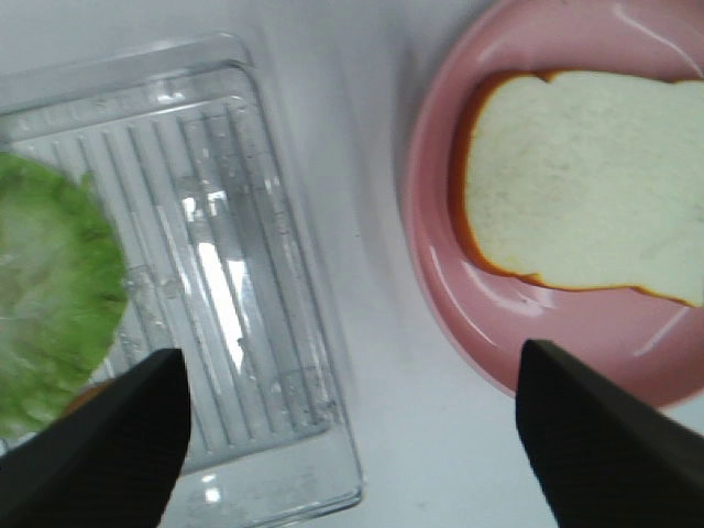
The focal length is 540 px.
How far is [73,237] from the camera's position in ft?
0.798

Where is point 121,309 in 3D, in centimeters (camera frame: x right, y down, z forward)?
(-10.7, 3.3, 25.5)

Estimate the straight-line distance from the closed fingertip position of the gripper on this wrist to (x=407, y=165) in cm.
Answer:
14.3

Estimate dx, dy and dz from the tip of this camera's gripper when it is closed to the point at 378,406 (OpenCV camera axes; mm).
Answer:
(15, 55, 163)

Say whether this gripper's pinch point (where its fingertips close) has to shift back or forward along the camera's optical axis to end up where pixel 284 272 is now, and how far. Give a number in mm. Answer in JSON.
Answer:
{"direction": "forward", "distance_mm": 144}

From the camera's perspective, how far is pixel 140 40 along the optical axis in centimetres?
24.1

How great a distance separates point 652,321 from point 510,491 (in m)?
0.119

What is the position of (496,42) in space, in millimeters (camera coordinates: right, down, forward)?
(67, -90, 250)

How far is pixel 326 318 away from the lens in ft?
0.894

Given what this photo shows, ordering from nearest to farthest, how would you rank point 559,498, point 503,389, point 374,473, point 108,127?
point 559,498 < point 108,127 < point 503,389 < point 374,473

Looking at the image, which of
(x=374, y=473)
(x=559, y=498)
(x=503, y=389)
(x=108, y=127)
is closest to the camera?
(x=559, y=498)

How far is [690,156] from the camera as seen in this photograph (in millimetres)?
253

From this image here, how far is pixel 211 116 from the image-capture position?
249 mm

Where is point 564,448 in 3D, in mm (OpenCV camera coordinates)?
(39, 38, 99)

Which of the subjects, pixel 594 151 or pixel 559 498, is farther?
pixel 594 151

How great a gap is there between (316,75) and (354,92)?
2.0cm

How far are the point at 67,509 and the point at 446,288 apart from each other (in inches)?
8.43

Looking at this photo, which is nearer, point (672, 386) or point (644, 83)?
point (644, 83)

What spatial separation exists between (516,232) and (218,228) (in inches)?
5.51

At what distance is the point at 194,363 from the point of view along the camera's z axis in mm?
266

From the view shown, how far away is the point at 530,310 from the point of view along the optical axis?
0.282 metres

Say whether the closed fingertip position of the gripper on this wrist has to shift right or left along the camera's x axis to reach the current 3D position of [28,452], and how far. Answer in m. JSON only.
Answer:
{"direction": "left", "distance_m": 0.046}

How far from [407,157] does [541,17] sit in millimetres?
90

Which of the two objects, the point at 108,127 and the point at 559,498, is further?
the point at 108,127

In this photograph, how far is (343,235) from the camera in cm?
26.7

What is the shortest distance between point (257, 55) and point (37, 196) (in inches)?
4.49

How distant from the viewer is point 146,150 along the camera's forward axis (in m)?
0.248
